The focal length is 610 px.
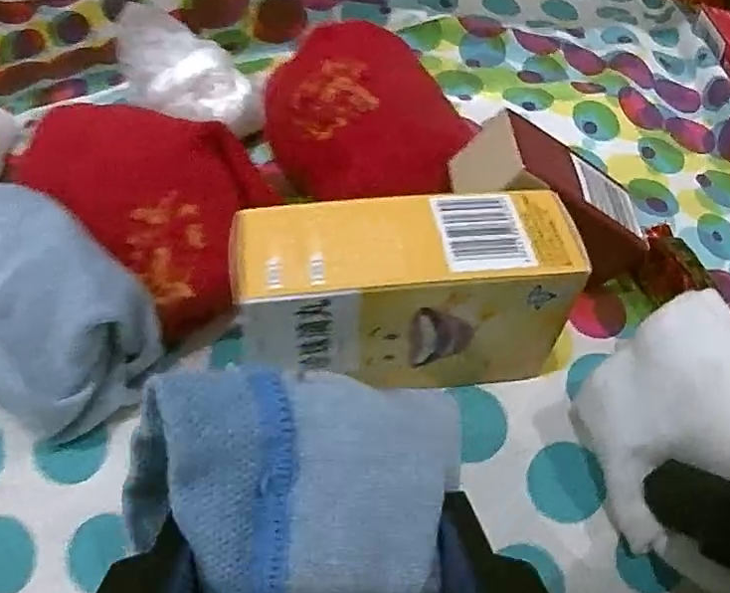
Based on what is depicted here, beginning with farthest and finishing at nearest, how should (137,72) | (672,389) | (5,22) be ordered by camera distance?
(5,22) → (137,72) → (672,389)

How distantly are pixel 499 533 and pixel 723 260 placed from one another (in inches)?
5.90

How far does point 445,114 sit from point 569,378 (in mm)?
96

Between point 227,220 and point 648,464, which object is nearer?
point 648,464

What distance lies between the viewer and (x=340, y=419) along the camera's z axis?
4.10 inches

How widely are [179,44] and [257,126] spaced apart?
4.9 cm

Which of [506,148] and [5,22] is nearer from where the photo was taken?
[506,148]

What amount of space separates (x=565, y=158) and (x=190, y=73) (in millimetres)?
144

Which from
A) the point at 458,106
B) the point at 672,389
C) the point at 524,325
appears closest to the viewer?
the point at 672,389

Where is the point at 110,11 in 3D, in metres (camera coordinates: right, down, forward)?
(-0.142, -0.166, 0.301)

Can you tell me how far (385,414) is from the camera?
4.29 inches

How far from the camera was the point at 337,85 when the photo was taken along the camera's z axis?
0.187 m

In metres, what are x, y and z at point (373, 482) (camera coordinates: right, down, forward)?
(0.002, 0.032, 0.102)

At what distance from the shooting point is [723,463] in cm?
12.4

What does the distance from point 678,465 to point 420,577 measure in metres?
0.078

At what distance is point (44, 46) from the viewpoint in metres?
0.299

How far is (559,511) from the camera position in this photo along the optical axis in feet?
0.514

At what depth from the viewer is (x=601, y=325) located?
196 mm

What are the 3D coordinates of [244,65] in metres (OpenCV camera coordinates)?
(-0.058, -0.115, 0.282)

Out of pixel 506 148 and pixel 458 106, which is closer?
pixel 506 148

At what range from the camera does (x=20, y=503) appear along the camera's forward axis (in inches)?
5.86

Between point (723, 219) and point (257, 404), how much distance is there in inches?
8.88

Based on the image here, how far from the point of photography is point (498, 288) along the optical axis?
144mm
